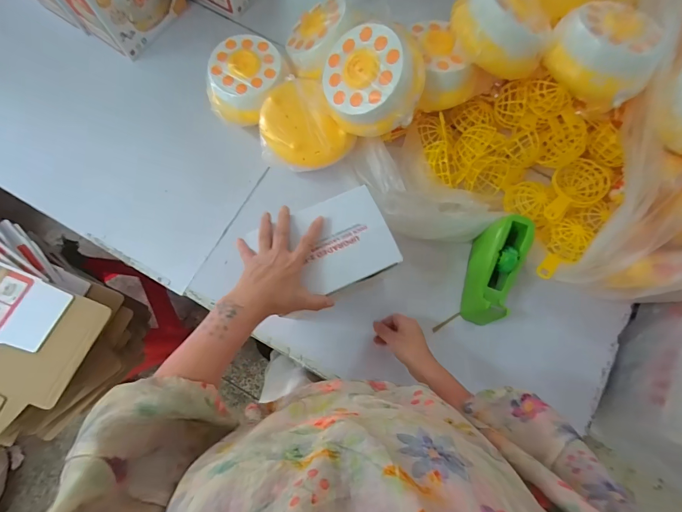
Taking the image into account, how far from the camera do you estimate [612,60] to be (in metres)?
0.526

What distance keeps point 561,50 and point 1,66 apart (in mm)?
1108

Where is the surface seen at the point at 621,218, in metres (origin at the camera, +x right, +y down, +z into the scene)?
(0.496, -0.066, 0.601)

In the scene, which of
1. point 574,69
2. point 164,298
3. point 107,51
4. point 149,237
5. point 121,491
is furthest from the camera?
point 164,298

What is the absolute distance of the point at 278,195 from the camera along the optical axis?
0.694 meters

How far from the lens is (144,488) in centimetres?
28.6

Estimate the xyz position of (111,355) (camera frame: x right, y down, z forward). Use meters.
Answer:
(-0.482, 0.208, 0.714)

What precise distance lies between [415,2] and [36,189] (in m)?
0.982

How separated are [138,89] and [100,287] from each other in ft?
1.780

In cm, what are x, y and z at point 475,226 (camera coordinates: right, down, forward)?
(26.6, -5.7, 67.2)

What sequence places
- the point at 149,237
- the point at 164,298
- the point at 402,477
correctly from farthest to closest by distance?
the point at 164,298
the point at 149,237
the point at 402,477

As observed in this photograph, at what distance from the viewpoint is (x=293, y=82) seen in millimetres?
644

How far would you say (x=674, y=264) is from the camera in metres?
0.601

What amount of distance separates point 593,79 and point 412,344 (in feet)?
1.717

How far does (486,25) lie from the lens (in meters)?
0.543

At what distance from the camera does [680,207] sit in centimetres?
58.3

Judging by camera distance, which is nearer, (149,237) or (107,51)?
(107,51)

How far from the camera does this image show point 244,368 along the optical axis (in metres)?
1.366

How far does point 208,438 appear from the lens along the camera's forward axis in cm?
34.4

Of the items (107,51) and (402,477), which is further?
(107,51)

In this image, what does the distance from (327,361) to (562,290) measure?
0.478 m

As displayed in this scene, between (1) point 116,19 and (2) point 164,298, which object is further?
(2) point 164,298

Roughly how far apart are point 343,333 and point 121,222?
29.43 inches
